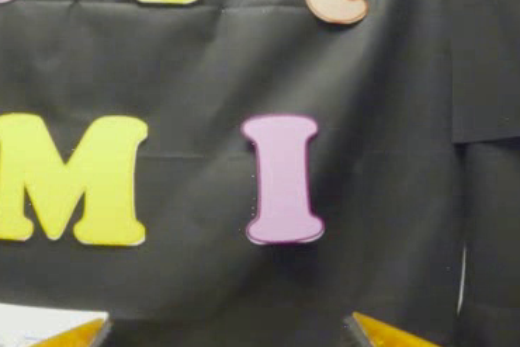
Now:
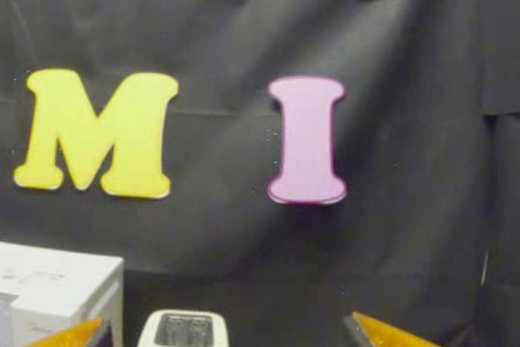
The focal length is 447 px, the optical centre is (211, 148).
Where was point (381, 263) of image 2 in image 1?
[360, 295]
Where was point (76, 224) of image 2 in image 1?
[51, 275]
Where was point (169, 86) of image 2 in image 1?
[138, 129]
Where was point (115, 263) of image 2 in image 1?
[99, 317]
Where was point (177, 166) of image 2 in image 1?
[151, 212]
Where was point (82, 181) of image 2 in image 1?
[53, 231]
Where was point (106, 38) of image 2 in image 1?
[69, 79]
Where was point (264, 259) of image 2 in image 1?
[246, 300]
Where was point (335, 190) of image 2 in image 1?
[313, 228]
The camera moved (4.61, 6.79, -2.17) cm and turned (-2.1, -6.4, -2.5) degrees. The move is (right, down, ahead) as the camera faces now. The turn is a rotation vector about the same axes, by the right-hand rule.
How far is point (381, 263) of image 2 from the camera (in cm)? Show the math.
In image 1: (360, 295)
Lens distortion: too large to triangulate
Depth by eye ≈ 91.1 cm
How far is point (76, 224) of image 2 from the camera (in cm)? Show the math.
In image 1: (51, 275)
Lens distortion: too large to triangulate
Depth by eye ≈ 92.6 cm
